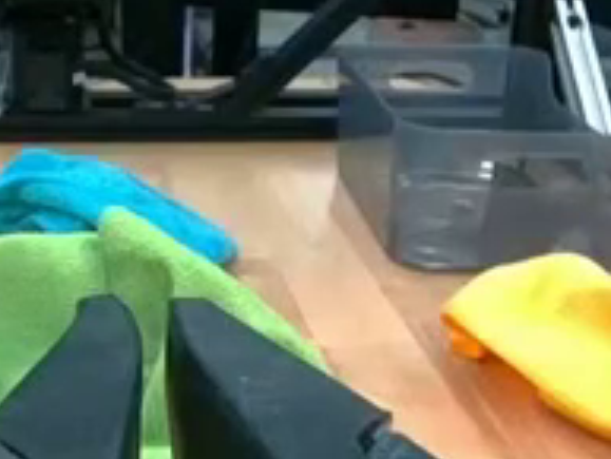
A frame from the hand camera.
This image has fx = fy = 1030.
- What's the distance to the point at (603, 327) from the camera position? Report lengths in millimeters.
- 452 mm
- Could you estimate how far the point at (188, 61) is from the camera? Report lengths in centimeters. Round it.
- 116 cm
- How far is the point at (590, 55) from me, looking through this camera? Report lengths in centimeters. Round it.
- 77 cm
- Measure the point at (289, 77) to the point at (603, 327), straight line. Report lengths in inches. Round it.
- 15 in
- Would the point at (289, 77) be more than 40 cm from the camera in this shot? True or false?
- True
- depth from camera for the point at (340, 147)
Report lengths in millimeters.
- 708 mm
